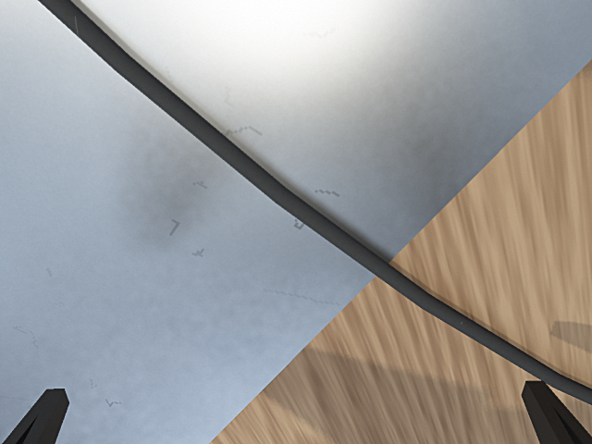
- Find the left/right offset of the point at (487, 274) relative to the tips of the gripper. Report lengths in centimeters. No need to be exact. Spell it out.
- Right by five centimetres
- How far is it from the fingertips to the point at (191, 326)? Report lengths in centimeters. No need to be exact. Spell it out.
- Four centimetres
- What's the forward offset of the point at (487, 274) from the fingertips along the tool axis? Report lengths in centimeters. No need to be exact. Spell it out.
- Three centimetres
